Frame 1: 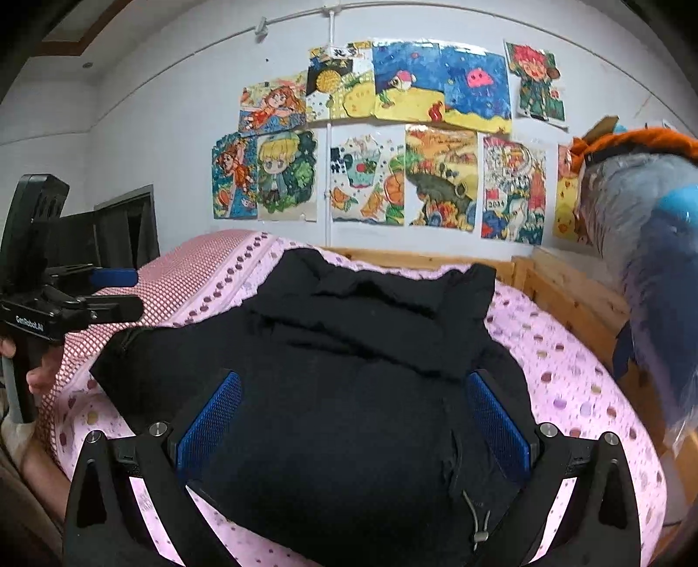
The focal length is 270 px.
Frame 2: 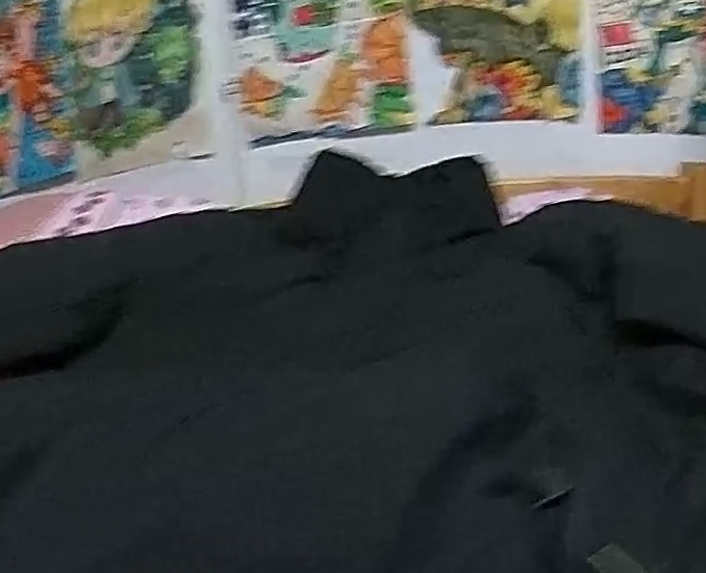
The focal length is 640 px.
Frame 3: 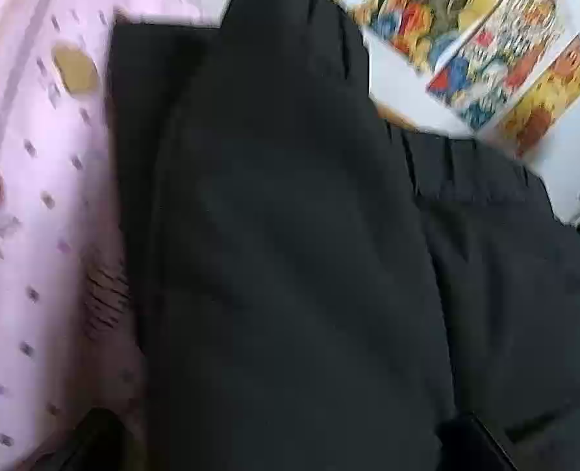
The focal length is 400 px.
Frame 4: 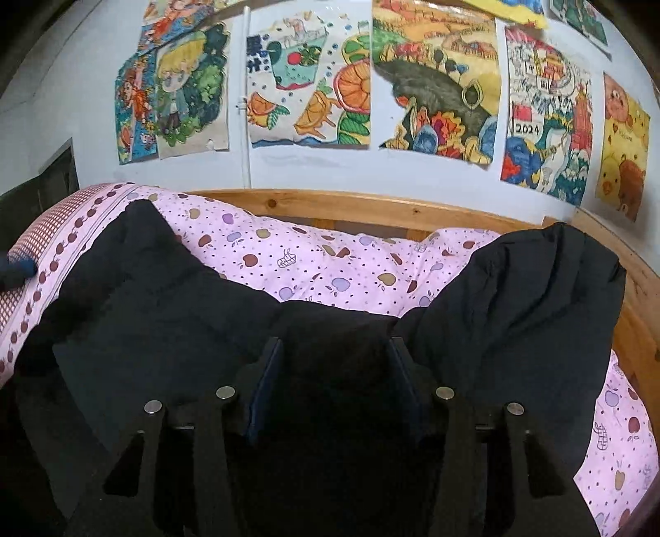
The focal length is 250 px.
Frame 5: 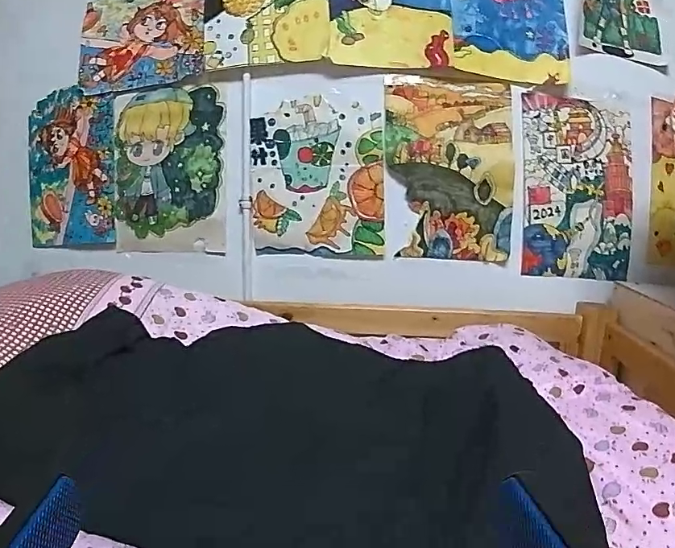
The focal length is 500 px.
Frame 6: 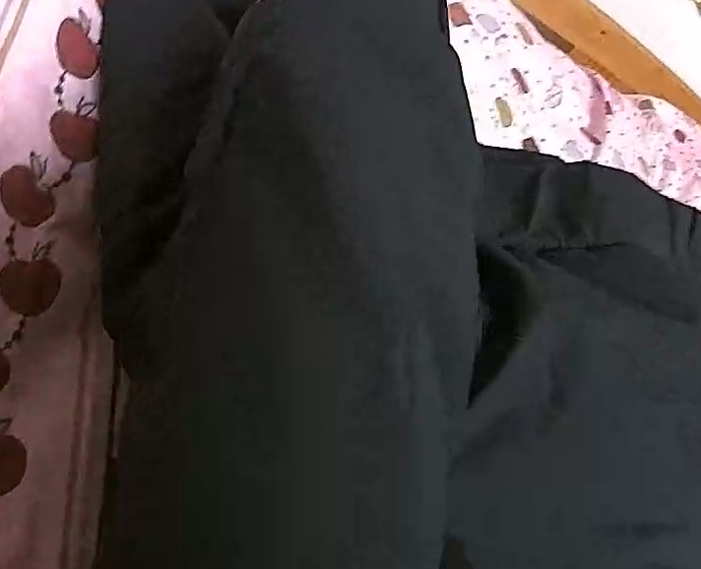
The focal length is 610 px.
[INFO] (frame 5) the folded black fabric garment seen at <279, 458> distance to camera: 299 mm
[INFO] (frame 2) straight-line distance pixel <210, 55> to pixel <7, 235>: 470 mm
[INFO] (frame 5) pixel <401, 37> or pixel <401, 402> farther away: pixel <401, 37>
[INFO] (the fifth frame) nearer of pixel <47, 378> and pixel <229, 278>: pixel <47, 378>
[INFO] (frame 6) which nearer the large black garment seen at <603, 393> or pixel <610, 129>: the large black garment seen at <603, 393>
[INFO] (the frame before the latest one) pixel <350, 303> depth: 983 mm
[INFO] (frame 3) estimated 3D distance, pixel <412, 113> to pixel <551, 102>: 493 mm
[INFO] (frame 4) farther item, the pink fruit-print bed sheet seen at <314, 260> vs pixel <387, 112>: pixel <387, 112>
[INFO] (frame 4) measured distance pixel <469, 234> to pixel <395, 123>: 257 mm
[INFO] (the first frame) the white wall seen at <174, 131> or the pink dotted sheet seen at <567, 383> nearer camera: the pink dotted sheet
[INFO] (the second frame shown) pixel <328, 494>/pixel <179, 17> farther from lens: pixel <179, 17>
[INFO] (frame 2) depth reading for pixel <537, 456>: 207 mm
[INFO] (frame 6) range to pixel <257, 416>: 80 mm
